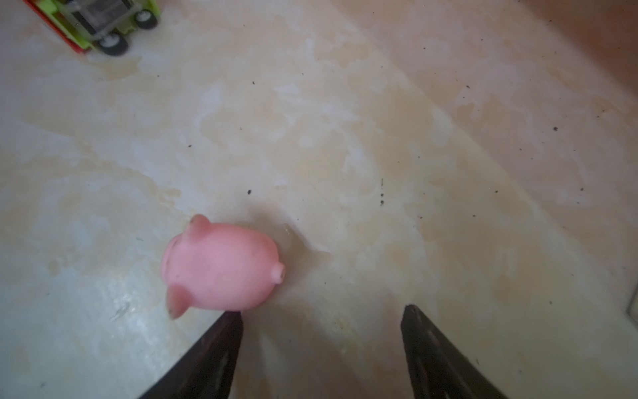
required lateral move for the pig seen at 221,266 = Left
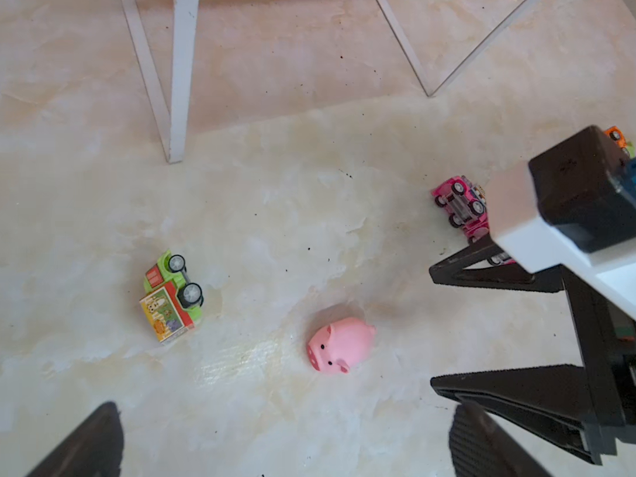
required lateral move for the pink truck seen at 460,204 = Right
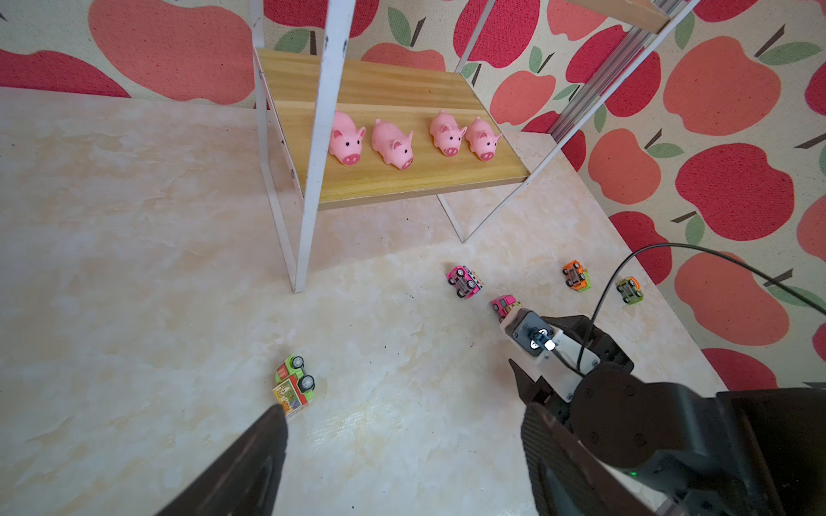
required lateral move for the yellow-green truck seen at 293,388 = Left
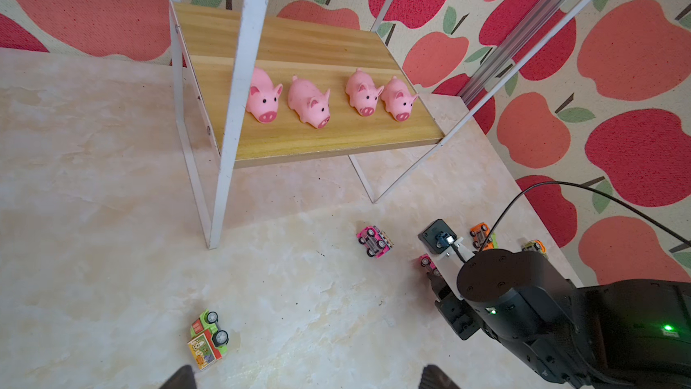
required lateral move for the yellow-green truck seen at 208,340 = Left
